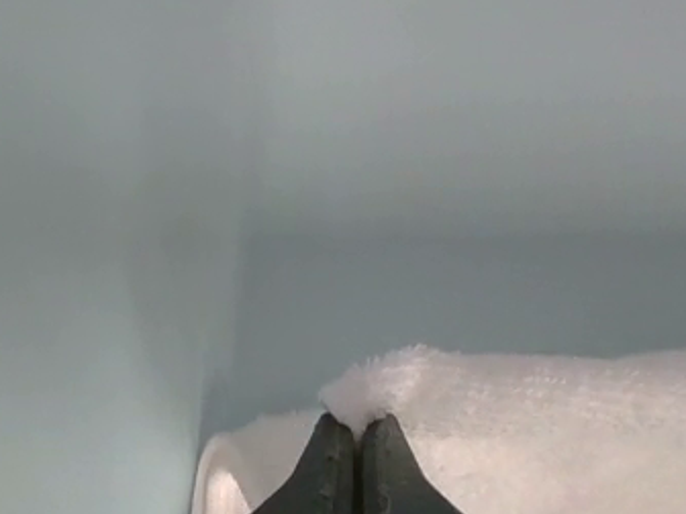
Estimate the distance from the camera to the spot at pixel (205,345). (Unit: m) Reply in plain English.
Somewhere near 0.200 m.
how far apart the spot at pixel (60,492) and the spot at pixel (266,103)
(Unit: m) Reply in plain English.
About 0.108 m.
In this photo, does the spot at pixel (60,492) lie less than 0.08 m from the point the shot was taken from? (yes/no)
no
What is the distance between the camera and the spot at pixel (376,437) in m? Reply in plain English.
About 0.126 m from the camera.
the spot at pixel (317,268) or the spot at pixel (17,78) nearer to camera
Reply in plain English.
Should be the spot at pixel (17,78).
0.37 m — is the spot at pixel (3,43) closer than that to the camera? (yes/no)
yes
